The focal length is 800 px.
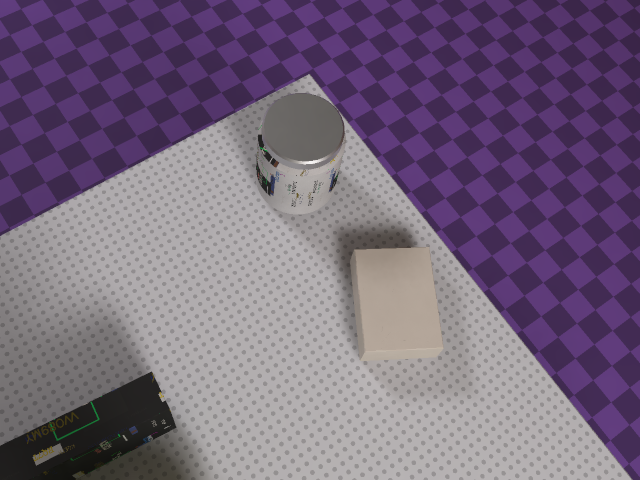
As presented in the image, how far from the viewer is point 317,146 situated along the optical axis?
778mm

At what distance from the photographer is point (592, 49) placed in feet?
6.052

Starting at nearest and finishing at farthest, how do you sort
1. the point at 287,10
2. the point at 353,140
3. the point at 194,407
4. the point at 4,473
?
the point at 4,473, the point at 194,407, the point at 353,140, the point at 287,10

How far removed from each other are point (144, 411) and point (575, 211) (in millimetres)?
1214

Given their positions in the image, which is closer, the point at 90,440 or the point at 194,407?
the point at 90,440

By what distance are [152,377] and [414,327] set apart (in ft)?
0.861

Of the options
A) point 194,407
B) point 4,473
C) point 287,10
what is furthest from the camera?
point 287,10

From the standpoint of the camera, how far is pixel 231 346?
80.6 centimetres

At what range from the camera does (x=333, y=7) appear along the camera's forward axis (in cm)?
182.0

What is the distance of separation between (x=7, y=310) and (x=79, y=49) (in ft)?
3.438

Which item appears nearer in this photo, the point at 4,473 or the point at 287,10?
the point at 4,473

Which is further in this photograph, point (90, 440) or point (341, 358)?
point (341, 358)

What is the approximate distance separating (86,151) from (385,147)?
61.5 cm

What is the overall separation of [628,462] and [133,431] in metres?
1.088

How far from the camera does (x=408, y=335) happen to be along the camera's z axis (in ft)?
2.598

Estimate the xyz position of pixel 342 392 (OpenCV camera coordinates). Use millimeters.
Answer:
(23, 153, 798)

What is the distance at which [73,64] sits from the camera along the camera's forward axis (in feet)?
5.549

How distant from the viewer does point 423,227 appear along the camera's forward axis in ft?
2.891

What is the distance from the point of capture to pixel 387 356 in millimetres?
803

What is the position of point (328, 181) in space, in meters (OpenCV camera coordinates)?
(0.009, -0.060, 0.820)

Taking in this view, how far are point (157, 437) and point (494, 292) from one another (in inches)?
37.70

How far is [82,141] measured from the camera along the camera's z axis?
161.9cm

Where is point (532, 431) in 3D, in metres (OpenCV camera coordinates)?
(0.214, 0.193, 0.801)
